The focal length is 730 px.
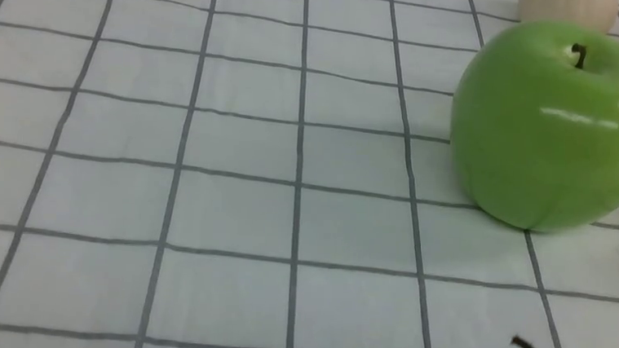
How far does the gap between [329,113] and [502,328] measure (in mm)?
121

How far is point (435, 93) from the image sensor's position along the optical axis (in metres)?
0.349

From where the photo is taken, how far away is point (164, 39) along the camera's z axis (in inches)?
13.36

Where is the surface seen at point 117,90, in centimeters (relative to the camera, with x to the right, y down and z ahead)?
(-7.9, -3.4, 30.8)

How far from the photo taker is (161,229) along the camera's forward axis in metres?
0.258

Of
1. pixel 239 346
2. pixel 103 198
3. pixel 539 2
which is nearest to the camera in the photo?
pixel 239 346

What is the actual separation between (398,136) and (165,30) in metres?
0.118

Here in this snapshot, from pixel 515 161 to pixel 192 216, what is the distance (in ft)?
0.383

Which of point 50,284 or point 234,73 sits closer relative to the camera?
point 50,284

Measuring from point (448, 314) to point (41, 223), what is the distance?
0.469 feet

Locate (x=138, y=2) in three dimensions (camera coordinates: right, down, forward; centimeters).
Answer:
(-8.1, -8.1, 35.7)

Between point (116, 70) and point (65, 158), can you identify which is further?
point (116, 70)

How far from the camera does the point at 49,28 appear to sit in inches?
13.00

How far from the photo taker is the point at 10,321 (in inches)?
8.71

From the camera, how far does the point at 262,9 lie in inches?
14.68

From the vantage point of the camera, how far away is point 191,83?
12.60 inches

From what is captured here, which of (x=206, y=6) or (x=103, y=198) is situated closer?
(x=103, y=198)

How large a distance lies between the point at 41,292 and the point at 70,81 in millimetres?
108

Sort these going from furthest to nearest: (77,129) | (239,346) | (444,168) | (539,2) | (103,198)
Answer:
(539,2) → (444,168) → (77,129) → (103,198) → (239,346)

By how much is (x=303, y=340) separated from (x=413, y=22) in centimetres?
21.3

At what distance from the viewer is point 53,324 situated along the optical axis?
0.731 ft

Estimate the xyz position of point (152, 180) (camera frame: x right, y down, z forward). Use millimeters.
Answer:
(-58, 3, 274)

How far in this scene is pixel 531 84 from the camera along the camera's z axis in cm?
25.2
